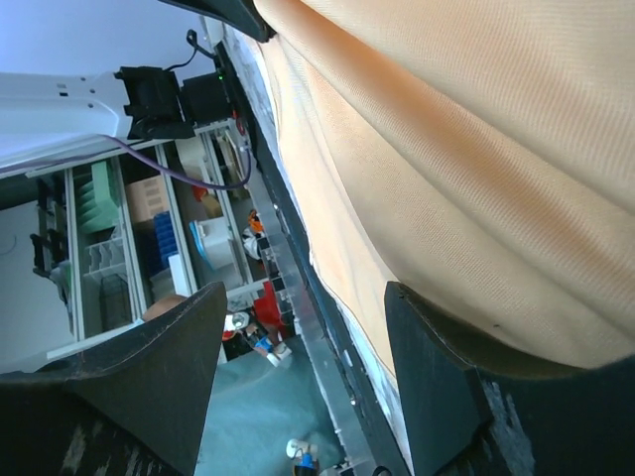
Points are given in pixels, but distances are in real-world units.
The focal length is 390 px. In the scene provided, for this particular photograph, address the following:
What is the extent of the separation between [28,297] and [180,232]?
39.51 inches

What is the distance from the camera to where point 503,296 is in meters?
0.089

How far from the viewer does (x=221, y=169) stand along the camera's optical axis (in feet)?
8.719

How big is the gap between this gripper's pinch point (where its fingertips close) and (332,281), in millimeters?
118

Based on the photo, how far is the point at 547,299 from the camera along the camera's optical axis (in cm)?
7.6

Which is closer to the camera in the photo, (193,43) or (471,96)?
(471,96)

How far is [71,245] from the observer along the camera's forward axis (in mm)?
2324

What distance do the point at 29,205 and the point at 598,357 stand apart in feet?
10.627

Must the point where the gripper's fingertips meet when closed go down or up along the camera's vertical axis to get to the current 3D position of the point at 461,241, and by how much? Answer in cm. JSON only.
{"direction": "up", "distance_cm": 1.9}

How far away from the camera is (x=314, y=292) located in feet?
1.348

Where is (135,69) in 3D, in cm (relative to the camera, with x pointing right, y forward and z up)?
(-22.8, 47.6, 21.0)

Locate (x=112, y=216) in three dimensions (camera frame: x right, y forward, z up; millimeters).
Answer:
(-1338, 2494, 151)

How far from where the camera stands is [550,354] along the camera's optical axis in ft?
0.262

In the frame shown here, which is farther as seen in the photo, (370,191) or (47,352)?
(47,352)

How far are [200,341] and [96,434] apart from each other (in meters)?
0.054

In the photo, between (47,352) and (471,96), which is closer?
(471,96)

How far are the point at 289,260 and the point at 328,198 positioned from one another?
14.79 inches

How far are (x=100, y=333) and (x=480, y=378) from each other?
8.348ft

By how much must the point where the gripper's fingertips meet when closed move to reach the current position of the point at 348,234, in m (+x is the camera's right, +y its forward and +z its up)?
(0.021, 0.058, 0.023)

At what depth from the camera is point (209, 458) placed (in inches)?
40.45

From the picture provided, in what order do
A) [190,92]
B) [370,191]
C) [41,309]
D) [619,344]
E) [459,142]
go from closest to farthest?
[619,344] → [459,142] → [370,191] → [190,92] → [41,309]

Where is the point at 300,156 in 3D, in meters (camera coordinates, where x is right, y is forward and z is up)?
(-0.013, 0.248, 0.053)

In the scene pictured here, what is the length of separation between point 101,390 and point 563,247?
8.3 cm

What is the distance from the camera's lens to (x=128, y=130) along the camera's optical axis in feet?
1.573

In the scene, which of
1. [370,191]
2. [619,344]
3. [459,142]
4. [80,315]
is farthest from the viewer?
[80,315]

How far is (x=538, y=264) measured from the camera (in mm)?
74

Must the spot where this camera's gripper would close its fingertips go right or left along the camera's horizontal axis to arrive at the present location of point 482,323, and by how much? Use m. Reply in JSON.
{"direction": "right", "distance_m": 0.049}
